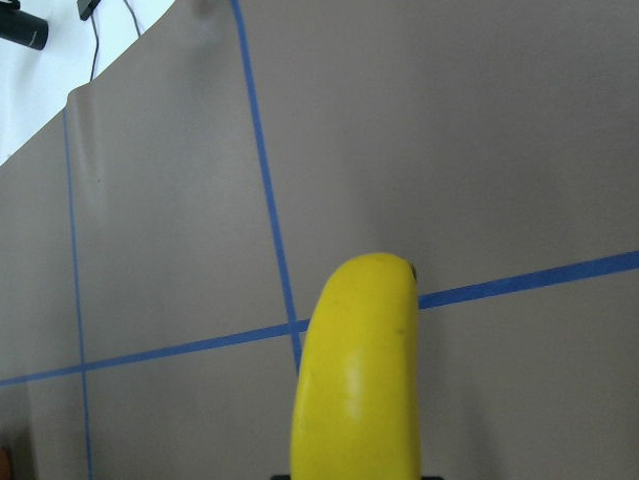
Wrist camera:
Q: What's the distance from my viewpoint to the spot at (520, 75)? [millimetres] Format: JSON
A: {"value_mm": 324}
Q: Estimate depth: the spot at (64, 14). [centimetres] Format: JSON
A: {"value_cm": 101.1}
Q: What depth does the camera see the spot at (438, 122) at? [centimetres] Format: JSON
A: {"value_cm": 36.0}
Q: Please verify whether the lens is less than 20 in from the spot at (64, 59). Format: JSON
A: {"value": false}
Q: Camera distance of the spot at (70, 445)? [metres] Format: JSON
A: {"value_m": 0.684}
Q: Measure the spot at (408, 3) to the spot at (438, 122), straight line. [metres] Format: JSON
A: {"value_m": 0.102}
